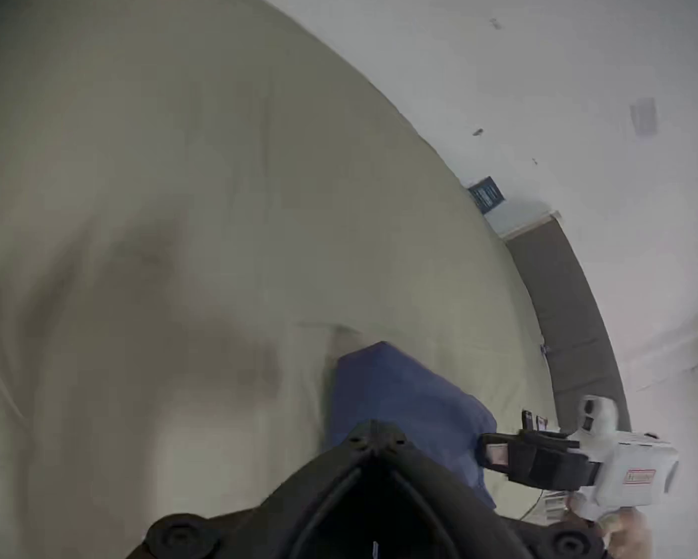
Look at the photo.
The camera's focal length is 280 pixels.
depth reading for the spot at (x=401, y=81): 0.810 m
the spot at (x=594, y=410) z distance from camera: 0.179 m
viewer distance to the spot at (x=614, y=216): 1.121 m
